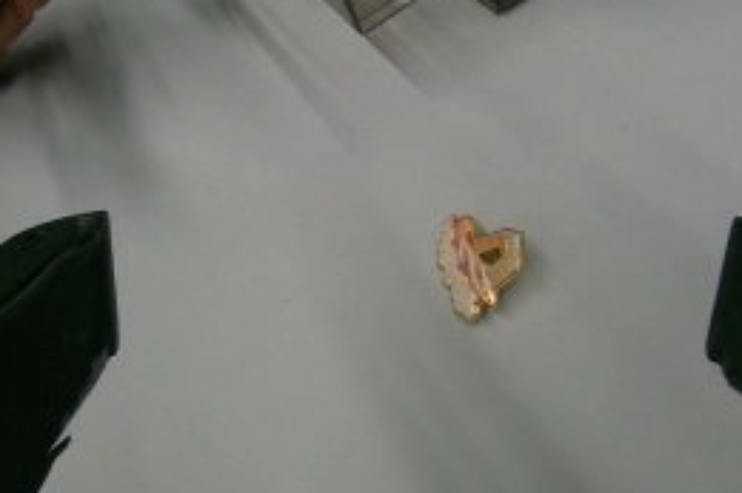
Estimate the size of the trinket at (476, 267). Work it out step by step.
Real size ≈ 2.9 cm
Edges: (462, 316), (487, 231)
Apparent size = sqrt((487 - 462)^2 + (316 - 231)^2) = 89 px
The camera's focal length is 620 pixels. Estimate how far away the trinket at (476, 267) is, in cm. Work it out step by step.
Depth = focal length * real size / apparent size = 620 * 2.9 / 89 = 20.2 cm
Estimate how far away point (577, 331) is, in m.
0.192
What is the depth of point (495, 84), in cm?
25.8
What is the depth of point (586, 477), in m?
0.169
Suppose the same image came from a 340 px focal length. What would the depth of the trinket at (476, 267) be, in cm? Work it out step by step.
Depth = focal length * real size / apparent size = 340 * 2.9 / 89 = 11.1 cm
